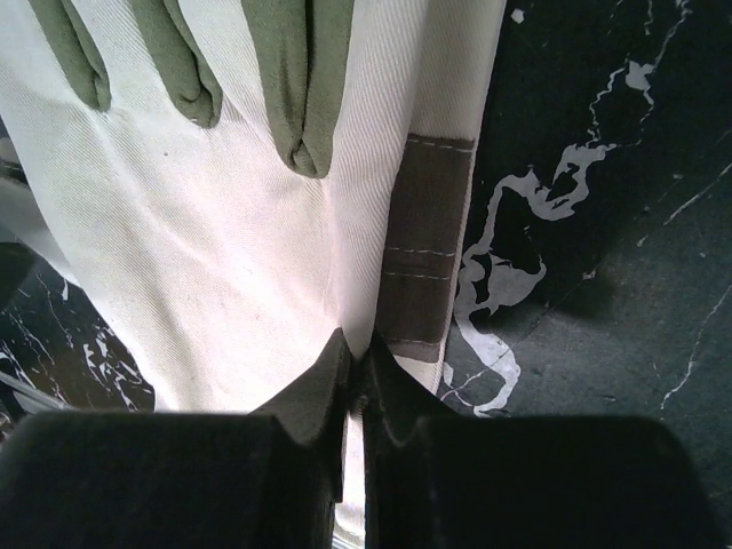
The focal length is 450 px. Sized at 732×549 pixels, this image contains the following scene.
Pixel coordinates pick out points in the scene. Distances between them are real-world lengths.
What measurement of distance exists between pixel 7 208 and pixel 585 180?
20.0cm

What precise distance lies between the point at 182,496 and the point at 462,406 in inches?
5.78

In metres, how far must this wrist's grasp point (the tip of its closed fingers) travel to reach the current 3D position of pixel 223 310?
0.06

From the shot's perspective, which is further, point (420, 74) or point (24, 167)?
point (24, 167)

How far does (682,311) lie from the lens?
11.4cm

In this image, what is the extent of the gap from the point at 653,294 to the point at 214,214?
0.13 metres

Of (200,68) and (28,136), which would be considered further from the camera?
(28,136)

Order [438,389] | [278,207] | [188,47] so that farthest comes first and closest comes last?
1. [438,389]
2. [278,207]
3. [188,47]

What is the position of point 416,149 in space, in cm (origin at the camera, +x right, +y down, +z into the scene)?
(1.3, -3.3, 11.4)

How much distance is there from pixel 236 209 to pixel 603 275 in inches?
4.23

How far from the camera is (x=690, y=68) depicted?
8.9 cm

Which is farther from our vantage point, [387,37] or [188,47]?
[188,47]

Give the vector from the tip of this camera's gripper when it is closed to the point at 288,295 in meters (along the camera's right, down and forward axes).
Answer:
(-0.024, -0.014, 0.004)

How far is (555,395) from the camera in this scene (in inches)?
5.70

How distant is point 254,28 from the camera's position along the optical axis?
99 mm

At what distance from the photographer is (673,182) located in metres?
0.10

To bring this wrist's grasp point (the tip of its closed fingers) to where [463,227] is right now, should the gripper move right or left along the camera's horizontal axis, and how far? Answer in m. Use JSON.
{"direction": "right", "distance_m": 0.030}

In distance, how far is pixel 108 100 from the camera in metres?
0.13

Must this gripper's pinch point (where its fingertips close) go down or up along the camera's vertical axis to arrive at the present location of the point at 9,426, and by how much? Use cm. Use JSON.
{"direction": "down", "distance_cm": 11.1}

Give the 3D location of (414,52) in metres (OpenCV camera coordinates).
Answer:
(0.010, -0.046, 0.090)

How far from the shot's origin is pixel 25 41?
12.4 cm

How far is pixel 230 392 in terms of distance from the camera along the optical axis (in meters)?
0.20

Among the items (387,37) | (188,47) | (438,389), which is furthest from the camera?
(438,389)

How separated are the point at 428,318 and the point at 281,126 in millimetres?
71

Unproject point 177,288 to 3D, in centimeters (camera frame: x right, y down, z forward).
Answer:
(-7.1, 0.4, 16.9)

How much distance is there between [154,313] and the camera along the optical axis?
17.6 cm

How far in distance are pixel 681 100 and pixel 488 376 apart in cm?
9.5
